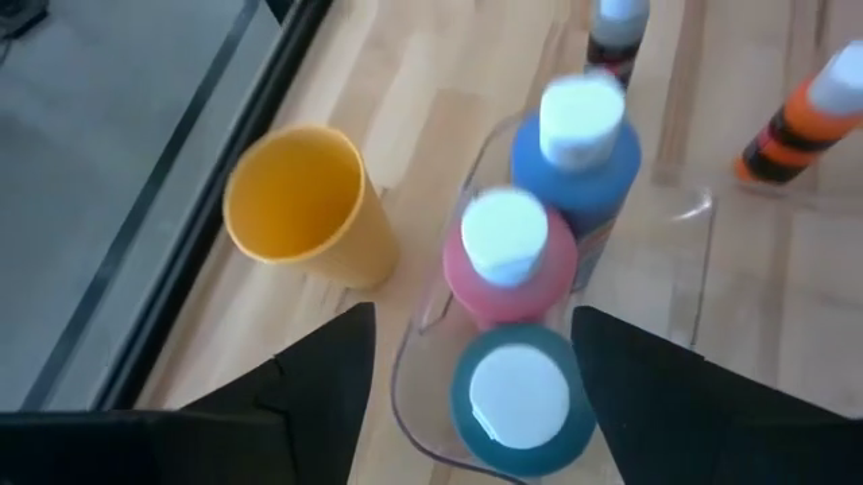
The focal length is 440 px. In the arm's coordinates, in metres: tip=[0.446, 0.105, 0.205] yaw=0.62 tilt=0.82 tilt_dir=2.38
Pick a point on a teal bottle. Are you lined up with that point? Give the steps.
Teal bottle: pixel (519, 396)
Going straight down, the gripper lands at: (483, 342)
Gap right in the image ≈ 0.009 m
Gap up in the image ≈ -0.015 m
Image right, in the arm's axes = (cos(yaw), sin(yaw)) = (cos(0.62), sin(0.62)) = (0.814, 0.581)
Image up, in the arm's axes = (-sin(yaw), cos(yaw)) = (-0.581, 0.814)
Move = gap right × image right + gap up × image up = 0.009 × (0.814, 0.581) + (-0.015) × (-0.581, 0.814) = (0.016, -0.007) m
New position = tip + move = (0.446, 0.105) + (0.016, -0.007) = (0.462, 0.098) m
Length of the move = √(0.016² + (-0.007)²) = 0.017 m
Lined up (within 0.02 m)? 0.017 < 0.02, so yes
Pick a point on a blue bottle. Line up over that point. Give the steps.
Blue bottle: pixel (580, 154)
Going straight down, the gripper lands at: (483, 342)
Gap right in the image ≈ 0.036 m
Gap up in the image ≈ 0.062 m
Image right, in the arm's axes = (cos(yaw), sin(yaw)) = (cos(0.62), sin(0.62)) = (0.814, 0.581)
Image up, in the arm's axes = (-sin(yaw), cos(yaw)) = (-0.581, 0.814)
Move = gap right × image right + gap up × image up = 0.036 × (0.814, 0.581) + 0.062 × (-0.581, 0.814) = (-0.007, 0.071) m
New position = tip + move = (0.446, 0.105) + (-0.007, 0.071) = (0.439, 0.176) m
Length of the move = √((-0.007)² + 0.071²) = 0.071 m
Lined up before the move (within 0.02 m)? 0.071 ≥ 0.02, so no
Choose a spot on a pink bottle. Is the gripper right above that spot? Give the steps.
Pink bottle: pixel (509, 263)
Going straight down, the gripper lands at: (483, 342)
Gap right in the image ≈ 0.008 m
Gap up in the image ≈ 0.024 m
Image right, in the arm's axes = (cos(yaw), sin(yaw)) = (cos(0.62), sin(0.62)) = (0.814, 0.581)
Image up, in the arm's axes = (-sin(yaw), cos(yaw)) = (-0.581, 0.814)
Move = gap right × image right + gap up × image up = 0.008 × (0.814, 0.581) + 0.024 × (-0.581, 0.814) = (-0.007, 0.024) m
New position = tip + move = (0.446, 0.105) + (-0.007, 0.024) = (0.439, 0.129) m
Length of the move = √((-0.007)² + 0.024²) = 0.025 m
Lined up (within 0.02 m)? 0.025 ≥ 0.02, so no
